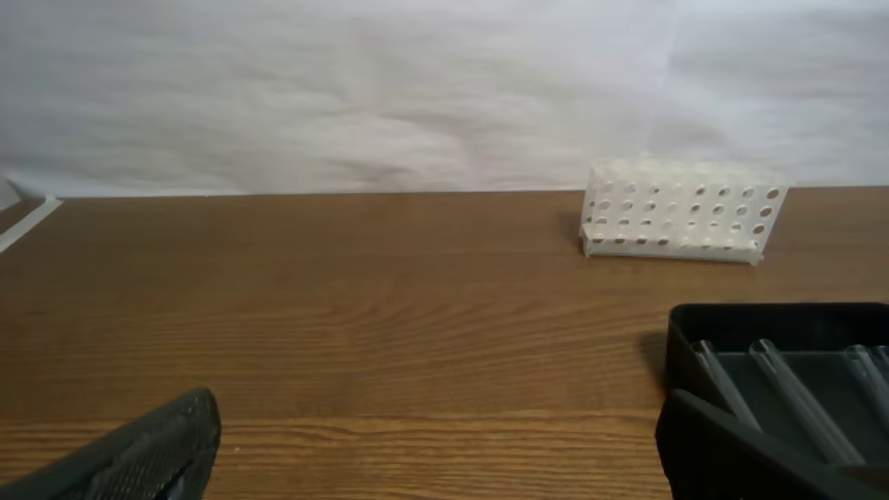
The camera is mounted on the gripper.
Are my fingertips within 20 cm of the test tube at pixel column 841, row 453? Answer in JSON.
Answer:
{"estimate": false}
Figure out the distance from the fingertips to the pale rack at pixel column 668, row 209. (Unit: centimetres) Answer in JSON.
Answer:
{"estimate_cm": 43.3}
